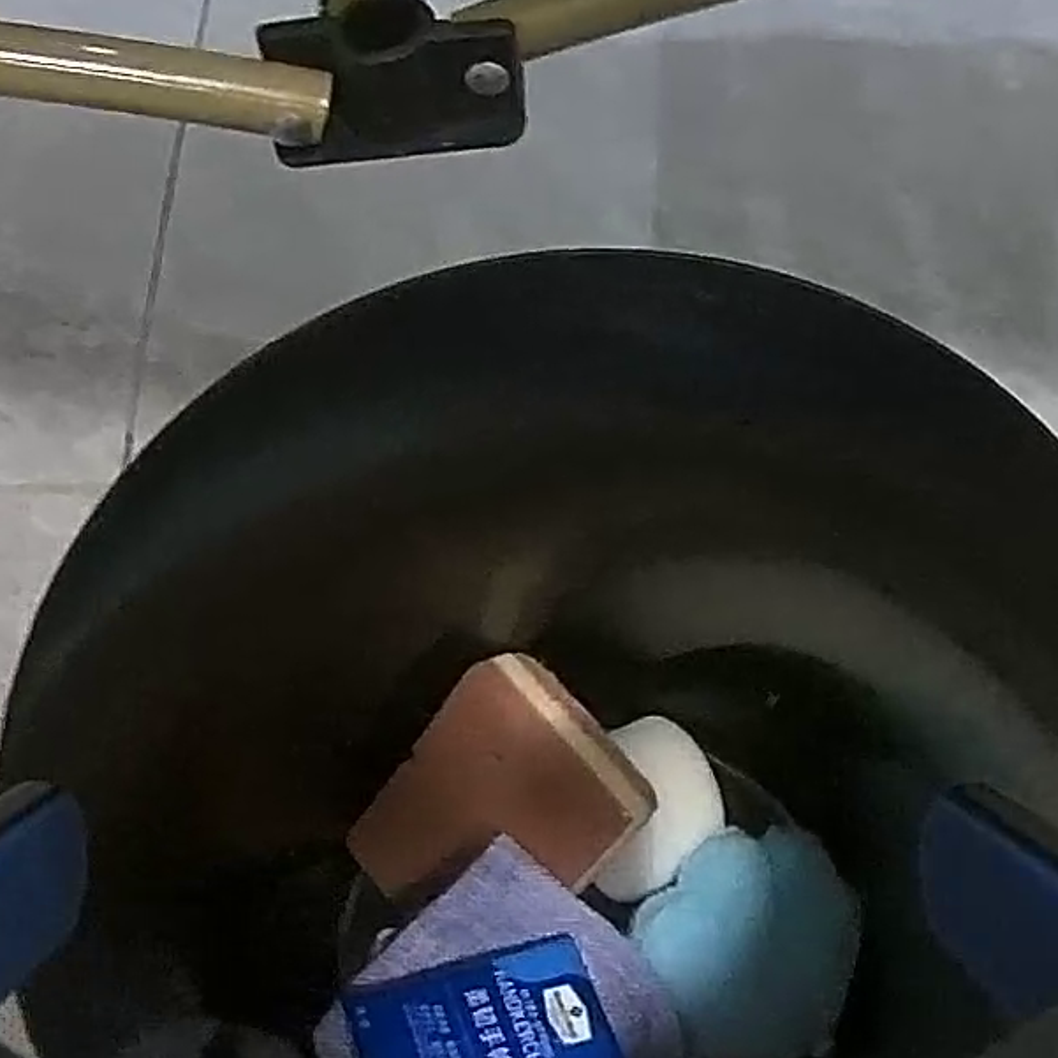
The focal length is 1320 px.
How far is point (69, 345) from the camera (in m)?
0.598
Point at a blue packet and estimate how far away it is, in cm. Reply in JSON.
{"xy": [488, 1044], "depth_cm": 36.3}
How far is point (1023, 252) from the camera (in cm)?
60.0
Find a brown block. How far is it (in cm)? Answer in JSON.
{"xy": [497, 771], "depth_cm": 41.3}
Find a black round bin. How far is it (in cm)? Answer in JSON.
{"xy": [233, 499], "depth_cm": 27.5}
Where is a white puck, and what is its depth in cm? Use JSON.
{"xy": [673, 780], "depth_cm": 42.8}
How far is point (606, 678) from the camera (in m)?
0.443
